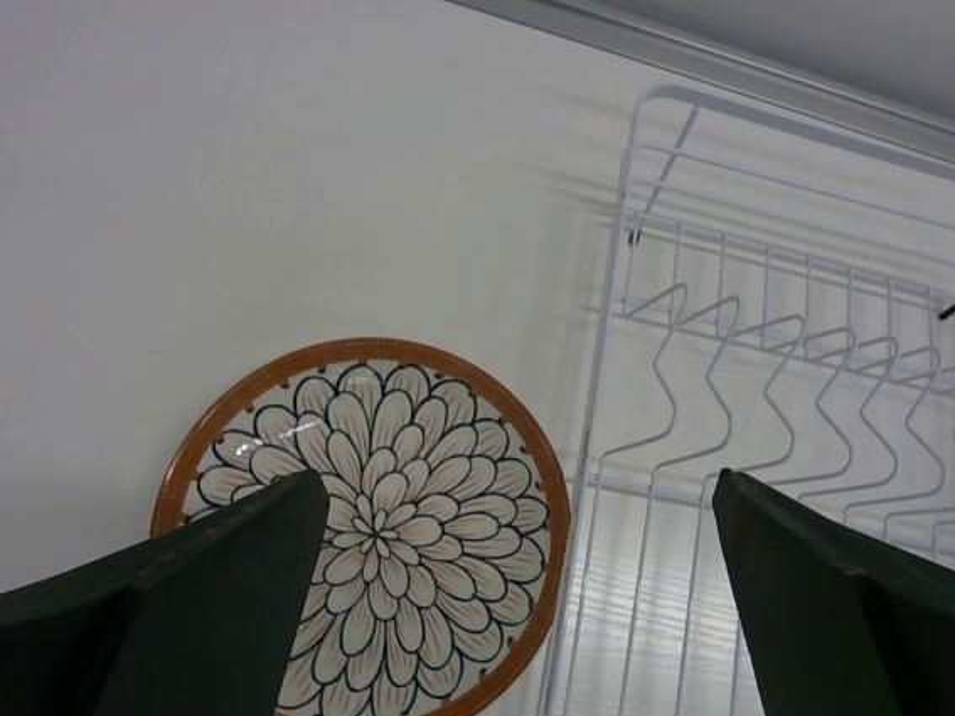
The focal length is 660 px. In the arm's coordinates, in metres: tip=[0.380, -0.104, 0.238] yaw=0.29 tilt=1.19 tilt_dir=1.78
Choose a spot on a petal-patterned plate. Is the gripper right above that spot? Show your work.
Petal-patterned plate: pixel (428, 614)
Spot straight below the gripper: (444, 565)
Offset right in the image ≈ -0.008 m
Offset up in the image ≈ -0.026 m
Image right, in the arm's axes = (cos(yaw), sin(yaw)) = (cos(0.29), sin(0.29)) = (0.958, 0.286)
Image up, in the arm's axes = (-sin(yaw), cos(yaw)) = (-0.286, 0.958)
Move = offset right × image right + offset up × image up = -0.008 × (0.958, 0.286) + (-0.026) × (-0.286, 0.958) = (0.000, -0.027) m
New position = tip + move = (0.380, -0.104) + (0.000, -0.027) = (0.380, -0.131) m
Length of the move = √(0.000² + (-0.027)²) = 0.027 m
Lined up (within 0.02 m)? 0.027 ≥ 0.02, so no
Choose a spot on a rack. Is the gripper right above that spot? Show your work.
Rack: pixel (817, 327)
Spot straight below the gripper: (444, 565)
Offset right in the image ≈ 0.246 m
Offset up in the image ≈ 0.160 m
Image right, in the arm's axes = (cos(yaw), sin(yaw)) = (cos(0.29), sin(0.29)) = (0.958, 0.286)
Image up, in the arm's axes = (-sin(yaw), cos(yaw)) = (-0.286, 0.958)
Move = offset right × image right + offset up × image up = 0.246 × (0.958, 0.286) + 0.160 × (-0.286, 0.958) = (0.190, 0.224) m
New position = tip + move = (0.380, -0.104) + (0.190, 0.224) = (0.570, 0.120) m
Length of the move = √(0.190² + 0.224²) = 0.294 m
Lined up (within 0.02 m)? 0.294 ≥ 0.02, so no
